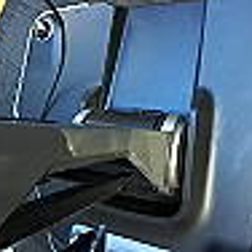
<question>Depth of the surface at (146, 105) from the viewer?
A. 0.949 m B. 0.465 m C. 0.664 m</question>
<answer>B.</answer>
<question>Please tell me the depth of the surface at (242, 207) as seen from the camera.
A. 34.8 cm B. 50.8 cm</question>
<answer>A.</answer>
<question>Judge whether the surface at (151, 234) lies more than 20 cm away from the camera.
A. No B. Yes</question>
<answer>B.</answer>
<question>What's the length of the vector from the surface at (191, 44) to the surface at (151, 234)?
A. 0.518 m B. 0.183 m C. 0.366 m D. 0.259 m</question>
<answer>C.</answer>
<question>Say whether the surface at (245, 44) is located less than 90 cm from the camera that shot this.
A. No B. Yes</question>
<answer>B.</answer>
